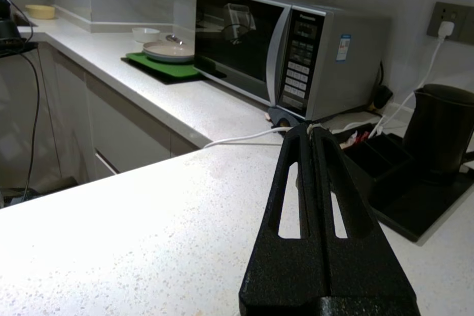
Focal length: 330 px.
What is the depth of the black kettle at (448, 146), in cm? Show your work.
Real span ≈ 19.6 cm
Opposite edges: (440, 182), (462, 90)
Span in the image = √((462 − 440)² + (182 − 90)²) = 95 px
Depth = focal length × real span ÷ span in the image = 330 × 19.6 ÷ 95 = 68.1 cm
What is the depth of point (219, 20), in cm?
94.0
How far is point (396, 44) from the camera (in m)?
0.984
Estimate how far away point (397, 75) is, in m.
1.011
